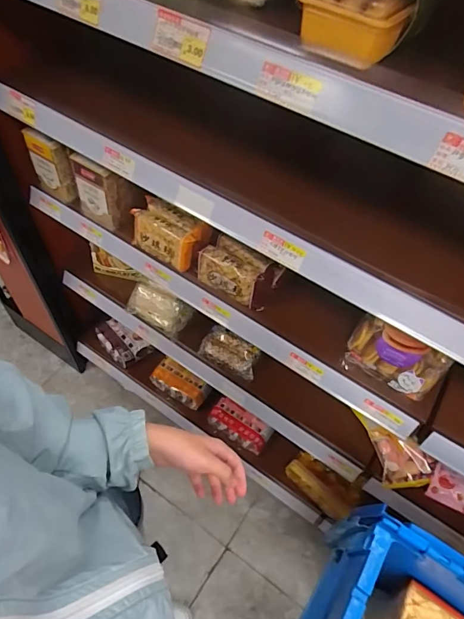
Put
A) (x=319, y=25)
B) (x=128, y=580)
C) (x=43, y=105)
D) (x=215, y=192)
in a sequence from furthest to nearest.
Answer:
(x=43, y=105) → (x=215, y=192) → (x=319, y=25) → (x=128, y=580)

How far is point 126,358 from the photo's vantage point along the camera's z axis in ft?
4.271

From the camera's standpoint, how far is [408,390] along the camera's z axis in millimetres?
651

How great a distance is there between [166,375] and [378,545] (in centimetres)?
87.3

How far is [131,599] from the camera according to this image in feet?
0.992

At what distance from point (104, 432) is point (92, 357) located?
100.0 centimetres

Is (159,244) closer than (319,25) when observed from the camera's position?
No

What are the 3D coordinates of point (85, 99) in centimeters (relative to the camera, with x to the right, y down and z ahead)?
(-22.6, -32.3, 62.8)

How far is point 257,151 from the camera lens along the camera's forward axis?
0.532m

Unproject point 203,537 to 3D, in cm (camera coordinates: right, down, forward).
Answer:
(-8.7, 68.7, 122.7)

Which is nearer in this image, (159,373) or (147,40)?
(147,40)

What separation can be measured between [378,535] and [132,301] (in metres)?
0.734

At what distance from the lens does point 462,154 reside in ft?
1.151

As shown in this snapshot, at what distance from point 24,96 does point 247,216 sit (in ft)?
1.494

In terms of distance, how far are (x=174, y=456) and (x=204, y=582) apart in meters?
0.946

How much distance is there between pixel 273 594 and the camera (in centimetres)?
116.1

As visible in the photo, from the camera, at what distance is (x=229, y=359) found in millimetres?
963

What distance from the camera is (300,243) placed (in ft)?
1.764

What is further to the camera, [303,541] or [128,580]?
[303,541]

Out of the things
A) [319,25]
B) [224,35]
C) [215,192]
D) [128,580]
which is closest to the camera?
[128,580]

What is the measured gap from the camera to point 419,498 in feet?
2.750

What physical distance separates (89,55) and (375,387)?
0.647 metres

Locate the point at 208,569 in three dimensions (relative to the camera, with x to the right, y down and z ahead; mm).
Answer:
(-70, 753, 1178)
